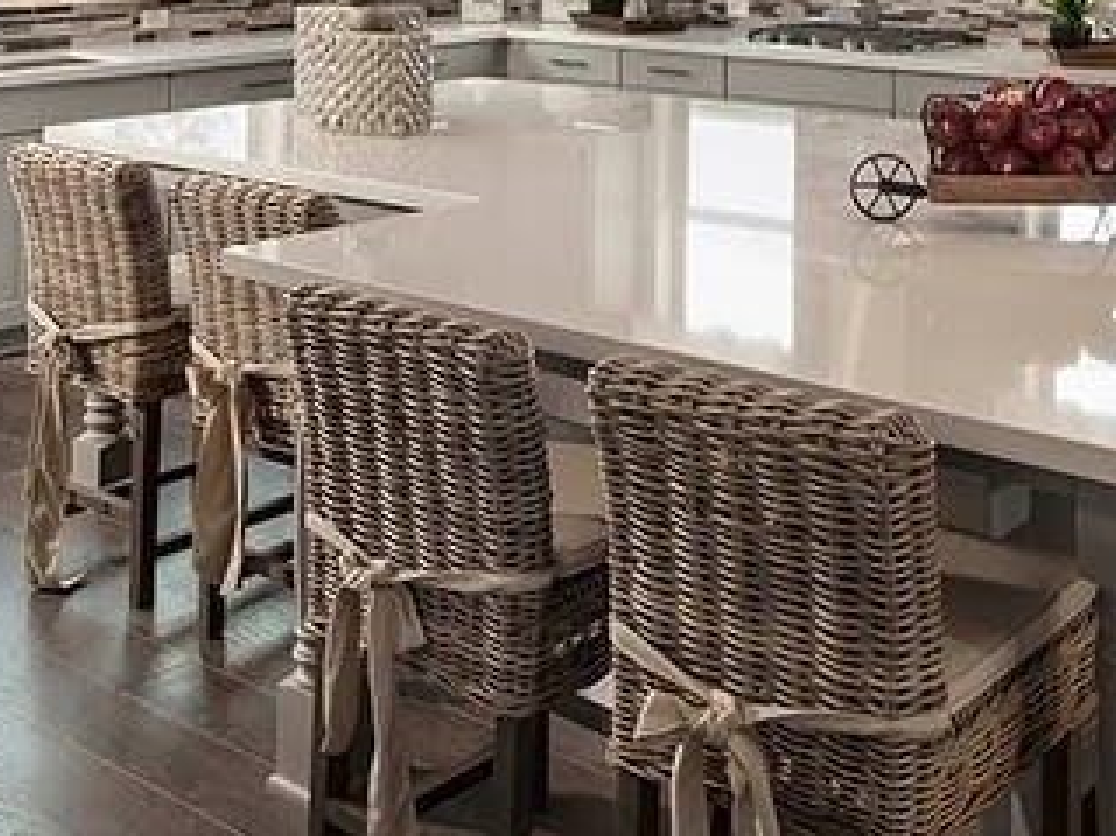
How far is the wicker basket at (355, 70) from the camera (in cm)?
395.1
